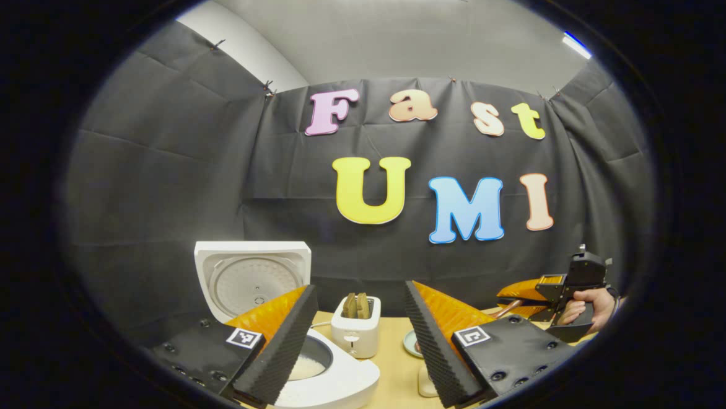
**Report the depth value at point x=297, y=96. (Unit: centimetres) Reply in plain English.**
The camera is separated from point x=297, y=96 by 102.9 cm.

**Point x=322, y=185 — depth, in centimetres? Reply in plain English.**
In camera coordinates, point x=322, y=185 has a depth of 92.4 cm.

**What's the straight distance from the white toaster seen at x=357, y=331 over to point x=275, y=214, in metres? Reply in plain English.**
The distance from the white toaster seen at x=357, y=331 to point x=275, y=214 is 0.728 m.

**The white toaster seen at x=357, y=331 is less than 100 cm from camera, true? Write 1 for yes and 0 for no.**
1

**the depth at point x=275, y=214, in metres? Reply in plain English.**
In camera coordinates, point x=275, y=214 has a depth of 0.929 m.

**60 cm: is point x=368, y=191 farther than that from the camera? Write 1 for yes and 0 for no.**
1

